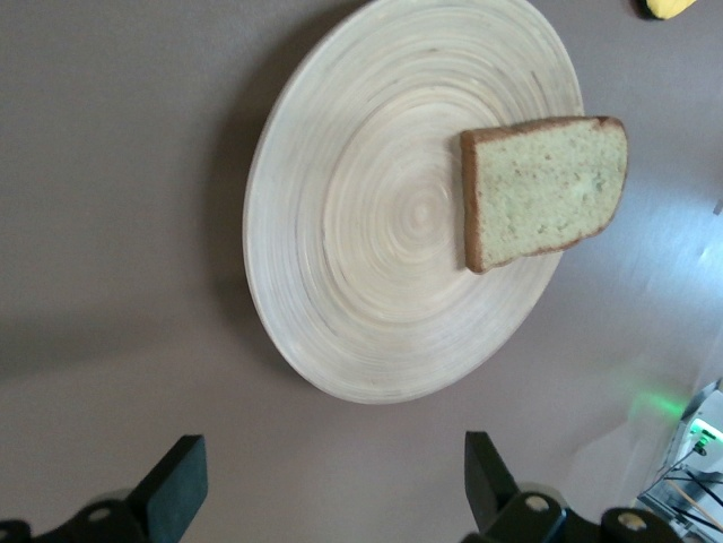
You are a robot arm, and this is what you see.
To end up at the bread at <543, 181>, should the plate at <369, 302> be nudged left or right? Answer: Right
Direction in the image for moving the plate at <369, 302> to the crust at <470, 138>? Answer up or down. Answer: Up
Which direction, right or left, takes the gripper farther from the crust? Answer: Left
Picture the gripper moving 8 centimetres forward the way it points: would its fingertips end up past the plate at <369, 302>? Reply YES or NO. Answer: NO
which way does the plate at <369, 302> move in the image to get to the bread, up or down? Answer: Up
